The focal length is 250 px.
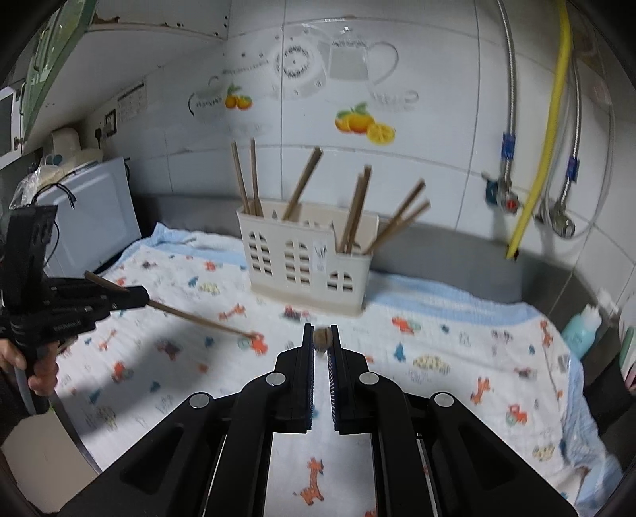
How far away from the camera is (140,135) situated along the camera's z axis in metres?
0.470

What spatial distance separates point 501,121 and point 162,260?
72.1cm

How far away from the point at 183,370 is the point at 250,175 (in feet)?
1.230

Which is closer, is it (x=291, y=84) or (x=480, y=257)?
(x=291, y=84)

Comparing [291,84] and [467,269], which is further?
[467,269]

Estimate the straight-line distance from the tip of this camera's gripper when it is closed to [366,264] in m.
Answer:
0.202

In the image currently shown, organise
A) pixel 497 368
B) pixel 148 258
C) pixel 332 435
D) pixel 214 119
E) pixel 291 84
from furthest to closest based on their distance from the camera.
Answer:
pixel 148 258 → pixel 214 119 → pixel 291 84 → pixel 497 368 → pixel 332 435

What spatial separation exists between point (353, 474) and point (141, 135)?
83.1 cm

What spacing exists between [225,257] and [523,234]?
23.58 inches

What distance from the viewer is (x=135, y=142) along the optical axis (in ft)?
1.599

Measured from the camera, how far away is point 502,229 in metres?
0.346

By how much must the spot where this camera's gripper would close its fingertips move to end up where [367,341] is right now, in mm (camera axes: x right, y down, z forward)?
(69, 63, 199)

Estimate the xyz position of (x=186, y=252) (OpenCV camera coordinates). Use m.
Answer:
(-0.303, -0.042, 0.510)

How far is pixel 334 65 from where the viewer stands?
0.294 m

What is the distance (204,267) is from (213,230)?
0.349 feet

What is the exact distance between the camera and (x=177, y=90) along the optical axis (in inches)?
14.79

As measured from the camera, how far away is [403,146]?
1.119 feet

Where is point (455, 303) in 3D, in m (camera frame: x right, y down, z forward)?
(0.253, 0.060, 0.394)

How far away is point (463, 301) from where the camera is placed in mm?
396

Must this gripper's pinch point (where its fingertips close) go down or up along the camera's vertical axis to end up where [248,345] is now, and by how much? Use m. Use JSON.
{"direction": "down", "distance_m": 0.066}

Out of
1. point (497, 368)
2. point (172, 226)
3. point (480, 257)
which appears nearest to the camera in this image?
point (497, 368)

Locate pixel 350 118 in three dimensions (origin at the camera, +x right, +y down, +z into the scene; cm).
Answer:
(5.5, -24.8, 34.2)

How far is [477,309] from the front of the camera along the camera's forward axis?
37.9 cm

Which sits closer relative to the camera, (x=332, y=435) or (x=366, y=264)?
(x=332, y=435)

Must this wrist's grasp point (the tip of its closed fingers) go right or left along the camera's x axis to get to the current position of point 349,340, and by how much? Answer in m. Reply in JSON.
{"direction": "right", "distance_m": 0.043}

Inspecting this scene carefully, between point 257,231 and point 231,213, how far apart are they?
0.624ft

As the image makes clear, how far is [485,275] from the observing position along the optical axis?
37.9 cm
